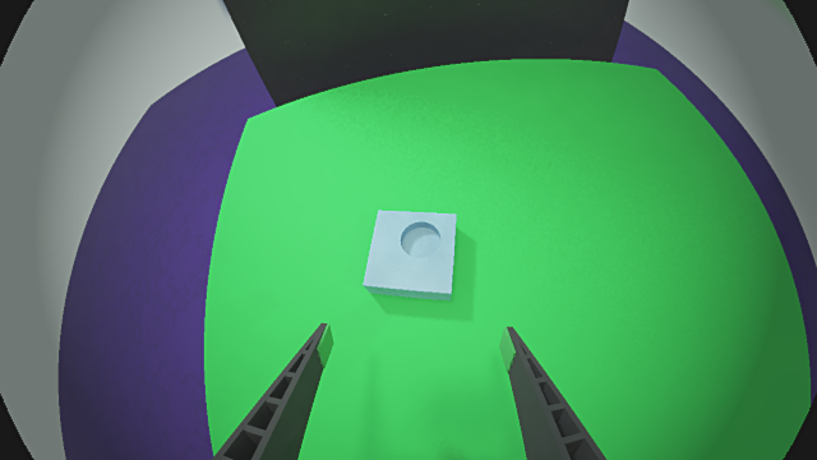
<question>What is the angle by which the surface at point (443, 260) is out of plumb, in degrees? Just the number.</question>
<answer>90</answer>
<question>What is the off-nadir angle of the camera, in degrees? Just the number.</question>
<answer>29</answer>
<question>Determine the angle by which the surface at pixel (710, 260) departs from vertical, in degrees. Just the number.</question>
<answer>90</answer>
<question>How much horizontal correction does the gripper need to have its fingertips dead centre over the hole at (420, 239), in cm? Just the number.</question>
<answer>9.1</answer>
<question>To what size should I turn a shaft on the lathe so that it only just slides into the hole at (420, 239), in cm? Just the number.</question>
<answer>3.5</answer>
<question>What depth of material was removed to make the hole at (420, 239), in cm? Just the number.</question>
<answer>1.1</answer>
